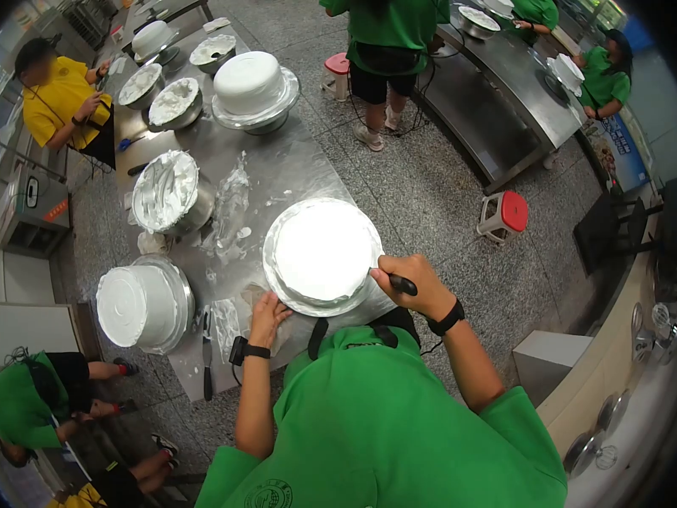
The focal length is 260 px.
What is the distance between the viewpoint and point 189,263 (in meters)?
0.712

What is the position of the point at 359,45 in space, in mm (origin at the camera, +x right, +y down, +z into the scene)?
(100, -830, 790)

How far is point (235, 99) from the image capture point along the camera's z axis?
1.962 ft

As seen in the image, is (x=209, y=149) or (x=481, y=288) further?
(x=481, y=288)

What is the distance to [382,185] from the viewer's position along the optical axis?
1.546 m

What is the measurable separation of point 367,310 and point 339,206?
1.025 feet

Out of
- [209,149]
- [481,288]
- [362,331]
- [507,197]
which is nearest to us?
[362,331]

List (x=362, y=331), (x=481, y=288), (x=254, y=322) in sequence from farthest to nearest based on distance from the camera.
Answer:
1. (x=481, y=288)
2. (x=362, y=331)
3. (x=254, y=322)

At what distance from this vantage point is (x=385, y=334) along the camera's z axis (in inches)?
22.82

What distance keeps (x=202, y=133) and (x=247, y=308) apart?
0.666 m

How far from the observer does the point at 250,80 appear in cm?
54.7

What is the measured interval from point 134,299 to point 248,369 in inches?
12.55

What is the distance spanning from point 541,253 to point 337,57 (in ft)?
6.514

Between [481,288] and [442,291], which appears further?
[481,288]

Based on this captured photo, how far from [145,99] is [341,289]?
1.143 metres

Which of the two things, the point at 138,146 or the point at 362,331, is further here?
the point at 138,146

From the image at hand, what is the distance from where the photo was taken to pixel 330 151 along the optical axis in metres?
1.556

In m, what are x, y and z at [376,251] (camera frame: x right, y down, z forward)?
(0.091, -0.007, 0.623)

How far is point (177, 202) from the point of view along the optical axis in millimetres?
544

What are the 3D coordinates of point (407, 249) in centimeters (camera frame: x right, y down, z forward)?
(40.6, -2.5, 148.7)

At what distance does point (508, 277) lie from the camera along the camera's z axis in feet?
4.779

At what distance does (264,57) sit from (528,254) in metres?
1.871

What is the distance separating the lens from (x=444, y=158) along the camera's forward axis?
1.552 m
